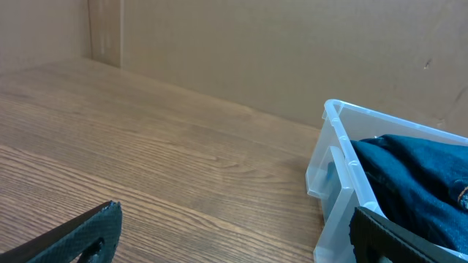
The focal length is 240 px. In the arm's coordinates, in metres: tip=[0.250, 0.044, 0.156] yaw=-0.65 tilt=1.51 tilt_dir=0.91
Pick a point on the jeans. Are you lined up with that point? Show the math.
Jeans: pixel (417, 164)
Going straight down, the gripper lands: below the image
Gap right in the image ≈ 0.231 m
Gap up in the image ≈ 0.156 m
Image right, in the arm's axes = (cos(yaw), sin(yaw)) = (cos(-0.65), sin(-0.65)) = (0.796, -0.605)
Image up, in the arm's axes = (-sin(yaw), cos(yaw)) = (0.605, 0.796)
Move = gap right × image right + gap up × image up = 0.231 × (0.796, -0.605) + 0.156 × (0.605, 0.796) = (0.278, -0.016) m
Target = tip + move = (0.250, 0.044) + (0.278, -0.016) = (0.528, 0.028) m
Distance to move = √(0.278² + (-0.016)²) = 0.278 m
Lined up (within 0.02 m)? 0.278 ≥ 0.02, so no
